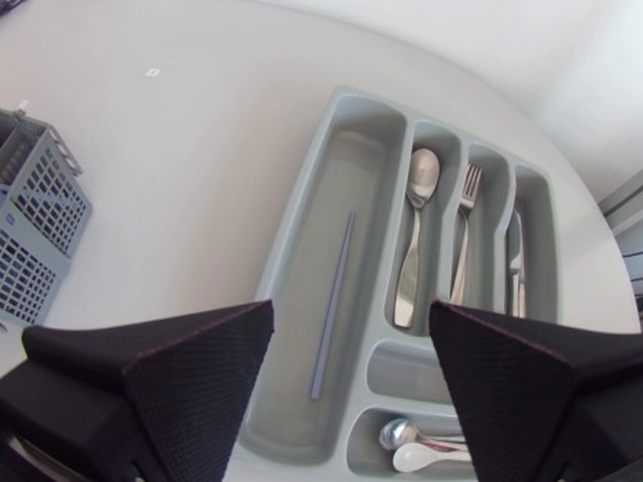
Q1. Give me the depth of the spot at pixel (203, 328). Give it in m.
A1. 0.076 metres

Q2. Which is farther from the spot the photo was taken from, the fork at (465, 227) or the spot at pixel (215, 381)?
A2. The fork at (465, 227)

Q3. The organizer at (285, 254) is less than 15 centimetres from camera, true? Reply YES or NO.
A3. NO

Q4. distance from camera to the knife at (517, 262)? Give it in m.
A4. 0.321 metres

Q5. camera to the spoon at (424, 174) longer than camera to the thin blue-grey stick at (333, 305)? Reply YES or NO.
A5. YES

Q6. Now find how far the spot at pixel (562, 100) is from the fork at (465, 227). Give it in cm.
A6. 45.2 centimetres

